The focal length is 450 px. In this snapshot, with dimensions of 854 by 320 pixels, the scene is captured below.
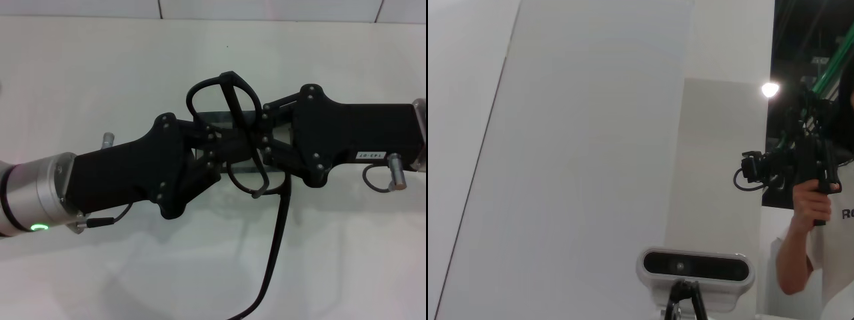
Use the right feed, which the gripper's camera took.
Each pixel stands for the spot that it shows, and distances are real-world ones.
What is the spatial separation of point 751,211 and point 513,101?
1.188 m

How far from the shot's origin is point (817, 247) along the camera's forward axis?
1.172 metres

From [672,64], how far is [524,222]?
1.525ft

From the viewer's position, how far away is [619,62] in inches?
39.45

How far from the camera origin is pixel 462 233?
33.94 inches

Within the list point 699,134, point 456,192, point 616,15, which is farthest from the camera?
point 699,134

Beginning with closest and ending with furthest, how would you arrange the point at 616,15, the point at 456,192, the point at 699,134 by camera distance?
the point at 456,192 → the point at 616,15 → the point at 699,134

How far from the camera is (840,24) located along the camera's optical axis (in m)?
3.926

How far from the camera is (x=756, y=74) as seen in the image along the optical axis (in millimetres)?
2055

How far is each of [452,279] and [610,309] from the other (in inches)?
11.59

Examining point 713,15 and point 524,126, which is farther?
point 713,15

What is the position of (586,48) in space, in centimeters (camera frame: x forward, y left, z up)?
(100.9, 12.0, 24.5)

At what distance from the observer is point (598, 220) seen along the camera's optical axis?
2.887 feet

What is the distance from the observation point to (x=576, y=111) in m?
0.956

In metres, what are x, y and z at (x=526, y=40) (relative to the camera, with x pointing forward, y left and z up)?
(1.002, 0.250, 0.261)

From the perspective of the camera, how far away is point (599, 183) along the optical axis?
90.5 centimetres

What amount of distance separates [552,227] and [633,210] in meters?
0.160

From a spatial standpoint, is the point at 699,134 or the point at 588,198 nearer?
the point at 588,198

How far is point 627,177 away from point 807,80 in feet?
13.880

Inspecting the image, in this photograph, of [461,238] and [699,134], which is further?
[699,134]

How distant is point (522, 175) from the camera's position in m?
0.904

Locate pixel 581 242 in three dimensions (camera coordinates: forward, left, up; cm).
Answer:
(86.4, 11.3, -15.8)

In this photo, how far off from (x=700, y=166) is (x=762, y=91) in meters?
0.445
